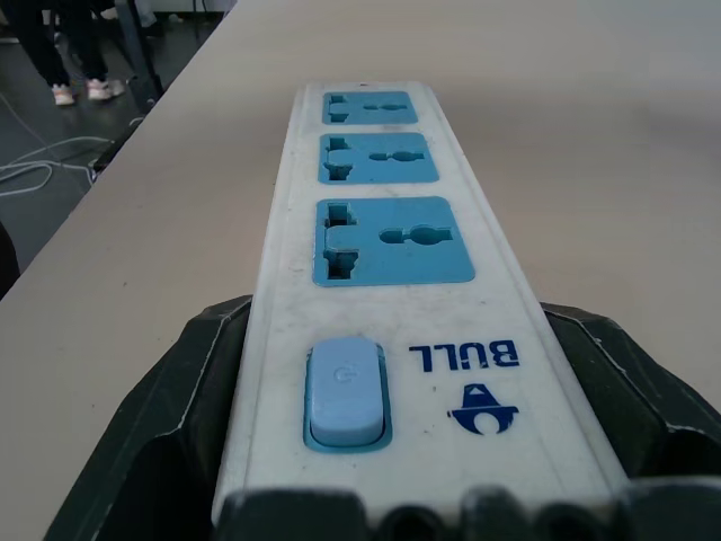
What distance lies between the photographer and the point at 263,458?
0.200 ft

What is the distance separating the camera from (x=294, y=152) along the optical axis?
5.12 inches

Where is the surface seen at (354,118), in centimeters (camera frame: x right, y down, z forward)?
(0.0, -5.1, 14.9)

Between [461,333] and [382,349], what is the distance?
1.4 centimetres

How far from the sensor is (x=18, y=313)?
0.439ft

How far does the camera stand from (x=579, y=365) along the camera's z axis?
7.3cm

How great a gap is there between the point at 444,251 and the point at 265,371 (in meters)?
0.045

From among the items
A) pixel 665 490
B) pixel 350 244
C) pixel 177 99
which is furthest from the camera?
pixel 177 99

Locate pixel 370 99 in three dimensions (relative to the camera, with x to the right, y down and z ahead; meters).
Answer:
(0.006, -0.062, 0.161)

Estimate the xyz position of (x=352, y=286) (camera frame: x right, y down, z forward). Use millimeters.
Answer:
(-1, 3, 85)

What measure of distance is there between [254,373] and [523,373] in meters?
0.042

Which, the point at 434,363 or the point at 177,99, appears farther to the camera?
the point at 177,99

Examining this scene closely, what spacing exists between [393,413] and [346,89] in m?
0.136

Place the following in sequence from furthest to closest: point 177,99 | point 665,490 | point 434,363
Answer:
point 177,99
point 434,363
point 665,490

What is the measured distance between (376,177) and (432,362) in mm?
62

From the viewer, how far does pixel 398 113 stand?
153 millimetres

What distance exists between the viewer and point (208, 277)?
0.148 m

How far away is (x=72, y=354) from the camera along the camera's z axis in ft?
0.402

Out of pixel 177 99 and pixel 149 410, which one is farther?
pixel 177 99

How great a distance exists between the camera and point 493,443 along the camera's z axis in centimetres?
6.2

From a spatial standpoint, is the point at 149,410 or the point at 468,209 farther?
the point at 468,209

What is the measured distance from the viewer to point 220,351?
7.3 centimetres
